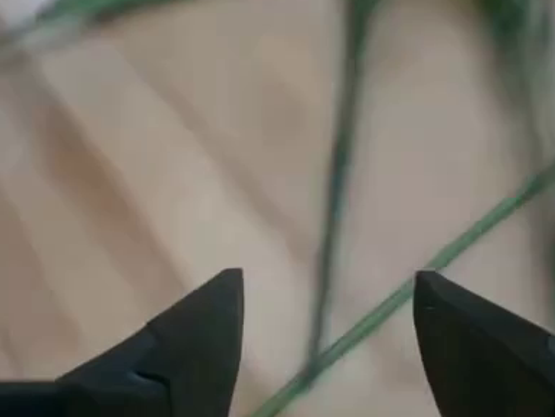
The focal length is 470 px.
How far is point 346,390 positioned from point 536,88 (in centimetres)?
17.4

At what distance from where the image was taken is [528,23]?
9.77 inches

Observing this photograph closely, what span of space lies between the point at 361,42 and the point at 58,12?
6.93 inches

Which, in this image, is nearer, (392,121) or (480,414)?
(480,414)

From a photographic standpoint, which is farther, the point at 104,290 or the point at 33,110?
the point at 33,110

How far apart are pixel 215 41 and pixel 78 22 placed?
0.08 meters

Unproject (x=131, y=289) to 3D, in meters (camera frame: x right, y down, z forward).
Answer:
(-0.059, 0.033, 0.189)

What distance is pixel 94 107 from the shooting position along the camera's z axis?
0.23 m

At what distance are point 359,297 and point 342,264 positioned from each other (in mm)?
15

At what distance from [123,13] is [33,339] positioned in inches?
7.25

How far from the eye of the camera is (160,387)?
0.185ft

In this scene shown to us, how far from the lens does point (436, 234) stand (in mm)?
193

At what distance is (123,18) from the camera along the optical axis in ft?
0.87

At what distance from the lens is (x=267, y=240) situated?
19.6cm

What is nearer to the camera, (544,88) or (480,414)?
(480,414)

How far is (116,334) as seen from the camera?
18.0 centimetres

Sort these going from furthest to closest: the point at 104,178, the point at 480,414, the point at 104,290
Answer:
the point at 104,178, the point at 104,290, the point at 480,414

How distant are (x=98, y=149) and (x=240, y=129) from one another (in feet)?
0.22

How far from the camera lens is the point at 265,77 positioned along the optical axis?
23.9 cm

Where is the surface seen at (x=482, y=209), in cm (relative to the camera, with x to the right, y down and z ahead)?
(8.8, 0.1, 19.8)

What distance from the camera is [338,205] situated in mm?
202

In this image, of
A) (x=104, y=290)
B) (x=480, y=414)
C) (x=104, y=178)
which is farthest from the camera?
(x=104, y=178)

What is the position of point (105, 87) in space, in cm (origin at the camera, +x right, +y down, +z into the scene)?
(-8.9, -6.3, 24.2)
